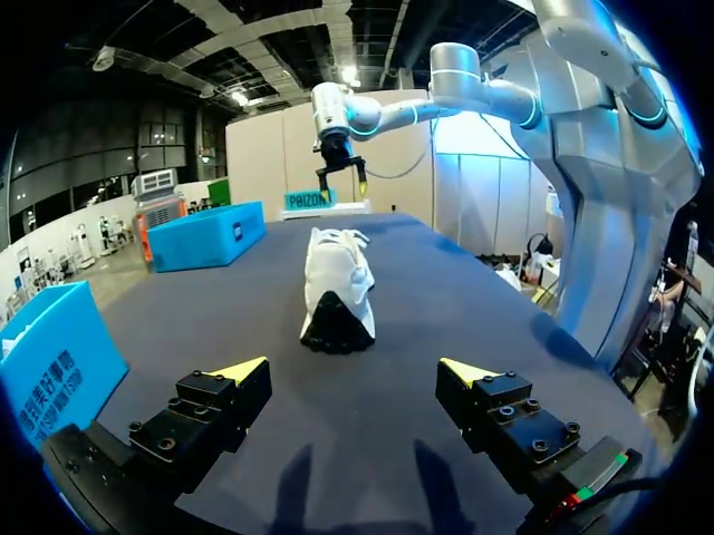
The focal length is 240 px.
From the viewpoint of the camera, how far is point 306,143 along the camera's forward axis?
2.248 meters

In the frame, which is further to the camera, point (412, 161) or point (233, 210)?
point (412, 161)

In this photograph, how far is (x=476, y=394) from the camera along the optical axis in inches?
2.66

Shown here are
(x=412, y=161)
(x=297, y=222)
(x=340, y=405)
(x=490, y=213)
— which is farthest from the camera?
(x=490, y=213)

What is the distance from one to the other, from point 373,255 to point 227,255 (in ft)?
1.286

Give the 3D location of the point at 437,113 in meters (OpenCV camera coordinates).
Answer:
(0.303, -0.587, 0.682)

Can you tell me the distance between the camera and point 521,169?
2011mm

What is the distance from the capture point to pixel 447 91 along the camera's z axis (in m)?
0.385

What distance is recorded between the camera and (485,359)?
0.756 ft

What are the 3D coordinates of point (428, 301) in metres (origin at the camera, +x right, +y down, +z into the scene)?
(0.118, 0.046, 0.365)

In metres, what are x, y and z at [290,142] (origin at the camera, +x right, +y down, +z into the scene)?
(-0.715, -1.448, 2.255)

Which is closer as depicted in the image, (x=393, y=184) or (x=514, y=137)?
(x=514, y=137)

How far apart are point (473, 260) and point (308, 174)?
2291 mm

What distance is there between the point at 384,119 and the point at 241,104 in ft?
21.375

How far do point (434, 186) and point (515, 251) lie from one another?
1365 millimetres

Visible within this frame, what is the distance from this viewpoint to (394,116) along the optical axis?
659 millimetres

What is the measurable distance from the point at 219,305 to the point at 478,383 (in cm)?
42.4

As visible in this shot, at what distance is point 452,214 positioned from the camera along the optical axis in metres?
2.269

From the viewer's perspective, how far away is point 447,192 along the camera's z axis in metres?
2.173

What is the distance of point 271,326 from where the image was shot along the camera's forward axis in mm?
321

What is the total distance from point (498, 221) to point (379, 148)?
1.533 m

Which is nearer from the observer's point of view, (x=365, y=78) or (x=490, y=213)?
(x=490, y=213)

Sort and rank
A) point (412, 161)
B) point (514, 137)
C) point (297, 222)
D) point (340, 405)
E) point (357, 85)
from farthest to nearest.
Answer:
point (357, 85) → point (412, 161) → point (297, 222) → point (514, 137) → point (340, 405)
